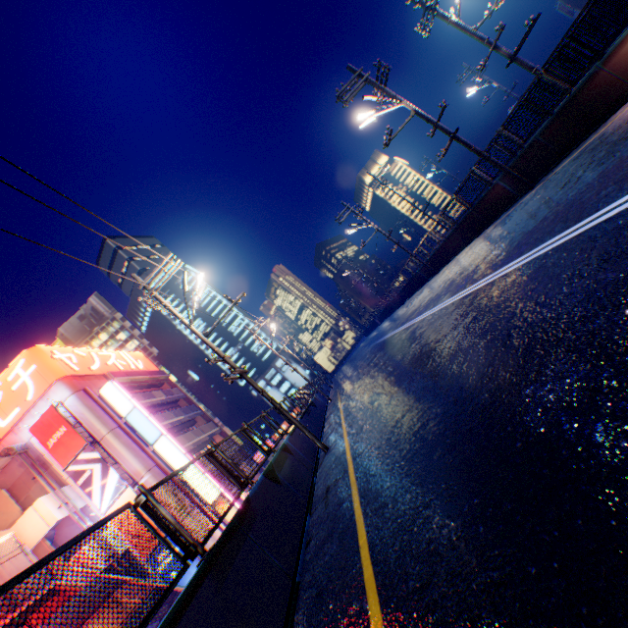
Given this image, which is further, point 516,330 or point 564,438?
point 516,330

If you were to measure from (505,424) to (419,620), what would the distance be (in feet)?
5.89

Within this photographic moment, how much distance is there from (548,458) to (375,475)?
332cm

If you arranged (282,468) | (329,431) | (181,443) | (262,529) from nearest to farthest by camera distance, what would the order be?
1. (262,529)
2. (282,468)
3. (329,431)
4. (181,443)

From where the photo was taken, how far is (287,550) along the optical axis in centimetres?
536

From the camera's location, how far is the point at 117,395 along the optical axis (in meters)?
27.2

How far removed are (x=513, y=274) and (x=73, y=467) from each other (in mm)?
30913

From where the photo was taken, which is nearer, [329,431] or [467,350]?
[467,350]

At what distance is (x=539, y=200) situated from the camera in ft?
32.6

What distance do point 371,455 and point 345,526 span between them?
1587 mm

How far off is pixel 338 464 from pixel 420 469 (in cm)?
448

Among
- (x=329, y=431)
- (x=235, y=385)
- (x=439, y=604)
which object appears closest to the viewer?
(x=439, y=604)

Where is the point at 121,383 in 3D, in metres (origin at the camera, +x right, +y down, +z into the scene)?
(-19.31, 6.93, 31.45)

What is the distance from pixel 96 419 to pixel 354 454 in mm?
26384

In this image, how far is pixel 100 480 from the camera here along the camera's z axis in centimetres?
2352

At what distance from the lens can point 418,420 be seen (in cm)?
526

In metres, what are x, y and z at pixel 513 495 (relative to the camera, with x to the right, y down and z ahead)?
(1.51, 1.37, 2.38)

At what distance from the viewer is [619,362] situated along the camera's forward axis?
7.89 feet

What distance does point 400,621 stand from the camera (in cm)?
245

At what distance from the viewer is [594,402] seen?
2344mm

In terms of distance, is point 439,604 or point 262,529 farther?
point 262,529

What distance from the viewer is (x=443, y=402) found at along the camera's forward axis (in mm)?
4883

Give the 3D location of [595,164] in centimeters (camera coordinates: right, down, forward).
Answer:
(645, -343, 721)
